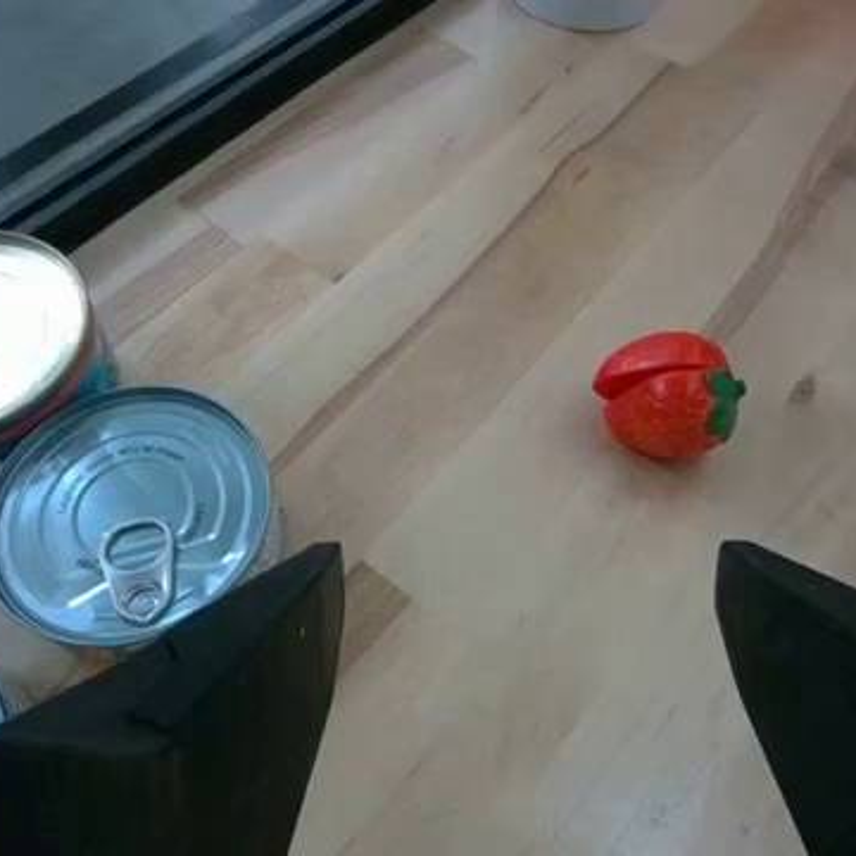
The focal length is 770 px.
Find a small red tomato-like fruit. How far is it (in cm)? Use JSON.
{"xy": [666, 353], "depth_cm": 26.5}
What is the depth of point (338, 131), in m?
0.37
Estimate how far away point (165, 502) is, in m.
0.23
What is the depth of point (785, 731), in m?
0.09
